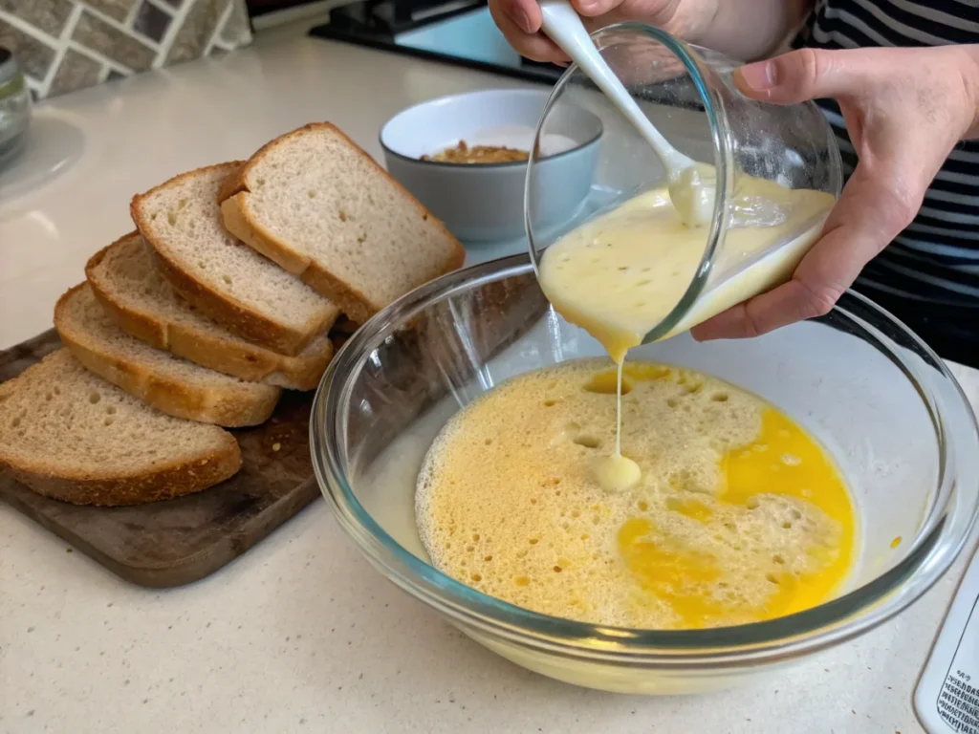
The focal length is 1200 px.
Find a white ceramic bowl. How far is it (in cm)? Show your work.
Pixel: (490, 183)
Edges: (384, 156), (597, 163)
Apparent size = sqrt((597 - 384)**2 + (163 - 156)**2) = 213 px
Actual size ~ 11.2 cm
Distance = focal length * actual size / apparent size = 1200 * 11.2 / 213 = 63.1 cm
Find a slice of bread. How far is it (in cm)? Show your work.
Pixel: (189, 326)
Edges: (85, 268), (315, 386)
Apparent size = sqrt((315 - 85)**2 + (386 - 268)**2) = 259 px
Actual size ~ 11.8 cm
Distance = focal length * actual size / apparent size = 1200 * 11.8 / 259 = 54.7 cm
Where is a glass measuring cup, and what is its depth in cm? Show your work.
Pixel: (703, 138)
Edges: (568, 71), (806, 249)
Apparent size = sqrt((806 - 568)**2 + (249 - 71)**2) = 297 px
Actual size ~ 10.9 cm
Distance = focal length * actual size / apparent size = 1200 * 10.9 / 297 = 44.0 cm
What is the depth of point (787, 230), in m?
0.436
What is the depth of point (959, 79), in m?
0.455
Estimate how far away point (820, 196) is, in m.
0.451
